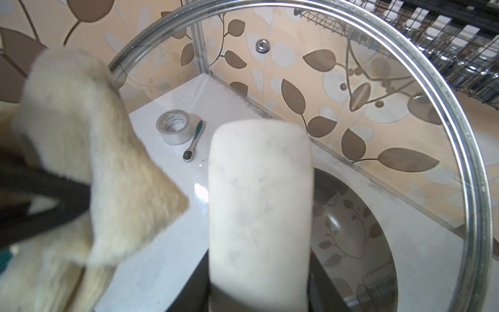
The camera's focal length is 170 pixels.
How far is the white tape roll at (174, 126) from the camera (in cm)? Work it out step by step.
Actual size ≈ 11.3 cm
Edge pixels: (167, 111), (183, 143)
Size in pixels = sqrt((183 - 167)^2 + (143 - 111)^2) = 36 px
Distance = focal length * actual size / size in pixels = 170 * 11.3 / 36 = 53.4 cm
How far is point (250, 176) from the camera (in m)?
0.065
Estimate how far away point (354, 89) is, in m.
0.416
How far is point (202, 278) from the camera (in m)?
0.073
